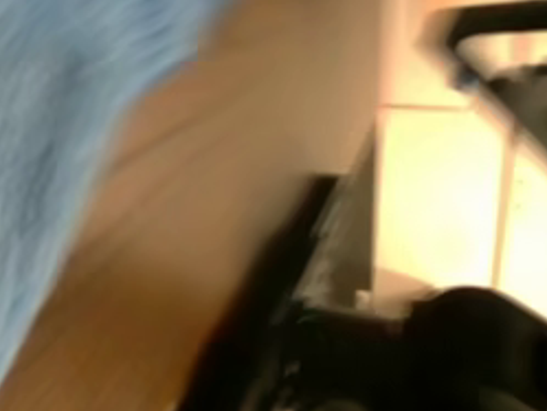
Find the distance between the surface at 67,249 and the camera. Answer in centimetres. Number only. 23.9
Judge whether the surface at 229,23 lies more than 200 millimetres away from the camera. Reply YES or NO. YES
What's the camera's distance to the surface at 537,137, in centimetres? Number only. 21.3
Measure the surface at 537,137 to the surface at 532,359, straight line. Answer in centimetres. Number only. 22.5
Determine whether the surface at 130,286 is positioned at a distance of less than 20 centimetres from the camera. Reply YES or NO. NO
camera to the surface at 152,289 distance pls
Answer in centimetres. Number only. 31.5
